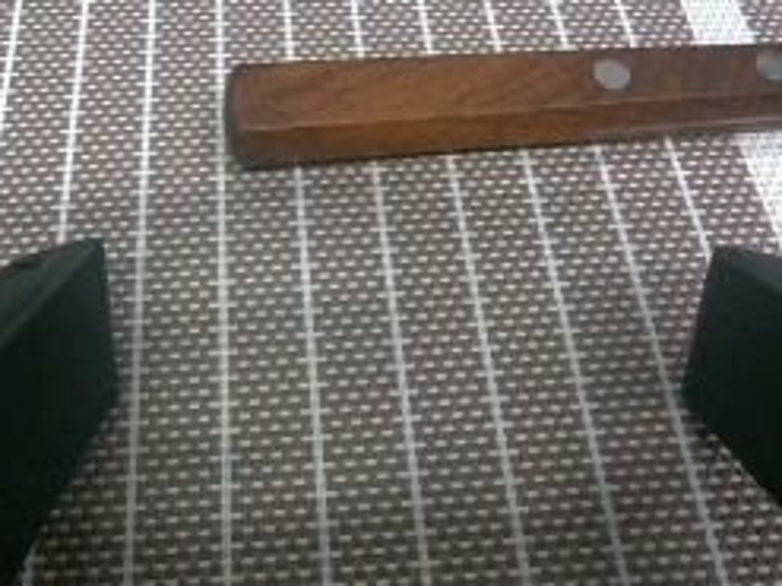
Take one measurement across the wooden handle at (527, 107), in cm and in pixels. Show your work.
Real size ≈ 1.5 cm
Edges: (525, 53), (530, 145)
Size in the image = sqrt((530 - 525)^2 + (145 - 53)^2) = 92 px
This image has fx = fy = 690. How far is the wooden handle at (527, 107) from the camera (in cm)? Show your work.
Depth = focal length * real size / size in the image = 690 * 1.5 / 92 = 11.2 cm
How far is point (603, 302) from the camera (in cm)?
10.6
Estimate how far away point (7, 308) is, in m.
0.072
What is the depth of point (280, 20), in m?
0.131
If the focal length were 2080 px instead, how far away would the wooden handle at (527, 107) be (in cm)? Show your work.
Depth = focal length * real size / size in the image = 2080 * 1.5 / 92 = 33.9 cm
